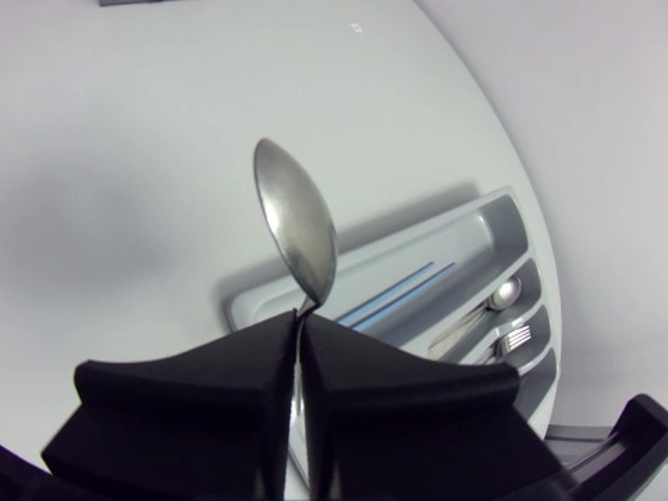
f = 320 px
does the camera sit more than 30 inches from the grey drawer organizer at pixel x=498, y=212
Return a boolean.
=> false
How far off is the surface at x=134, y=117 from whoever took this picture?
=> 21.1 centimetres
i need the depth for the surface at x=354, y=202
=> 29.9 centimetres
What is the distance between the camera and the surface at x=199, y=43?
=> 25.5 centimetres
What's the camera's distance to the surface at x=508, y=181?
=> 47.0 centimetres
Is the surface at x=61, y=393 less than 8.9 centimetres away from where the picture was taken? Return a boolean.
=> false
